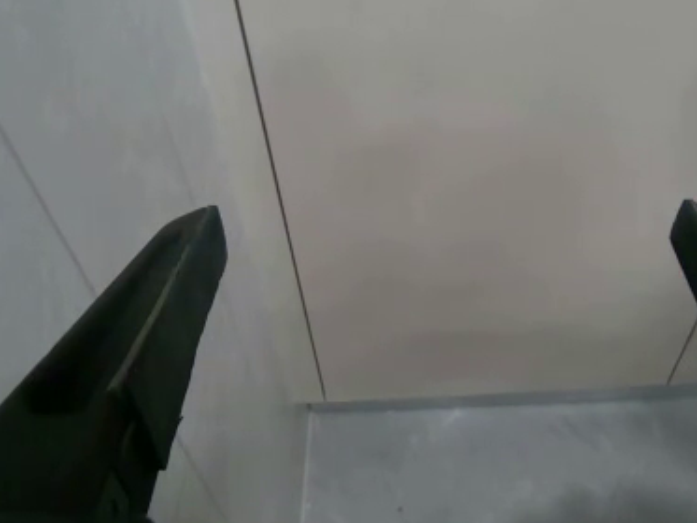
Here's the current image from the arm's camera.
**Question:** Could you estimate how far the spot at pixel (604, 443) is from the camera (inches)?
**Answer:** 28.0 inches

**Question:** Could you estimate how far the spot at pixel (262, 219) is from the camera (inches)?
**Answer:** 20.1 inches

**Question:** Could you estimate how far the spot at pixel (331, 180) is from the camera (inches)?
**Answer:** 19.0 inches

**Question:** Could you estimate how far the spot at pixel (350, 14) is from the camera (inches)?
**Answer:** 15.4 inches

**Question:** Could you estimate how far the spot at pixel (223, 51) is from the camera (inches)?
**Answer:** 16.2 inches

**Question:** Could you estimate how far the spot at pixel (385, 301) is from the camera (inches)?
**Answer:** 22.7 inches

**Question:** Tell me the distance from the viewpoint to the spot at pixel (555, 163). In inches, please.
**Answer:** 18.3 inches

